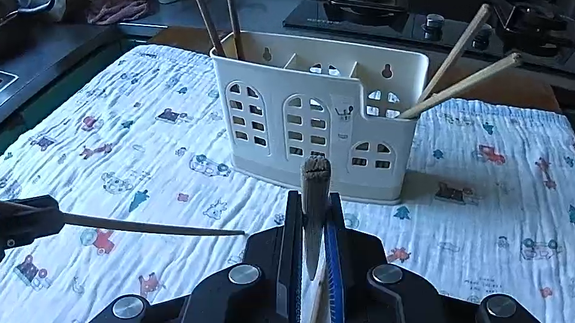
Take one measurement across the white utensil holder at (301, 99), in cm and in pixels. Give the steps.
Actual size ≈ 18.2 cm
Edge pixels: (222, 102), (414, 130)
Apparent size = √((414 - 222)² + (130 - 102)²) = 194 px
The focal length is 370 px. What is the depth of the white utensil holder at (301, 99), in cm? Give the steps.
Distance from the camera = focal length × actual size / apparent size = 370 × 18.2 / 194 = 34.7 cm
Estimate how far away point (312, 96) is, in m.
0.311
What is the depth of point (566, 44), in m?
0.727
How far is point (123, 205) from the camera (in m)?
0.358
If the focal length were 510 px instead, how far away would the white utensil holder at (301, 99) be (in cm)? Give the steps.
Distance from the camera = focal length × actual size / apparent size = 510 × 18.2 / 194 = 47.8 cm
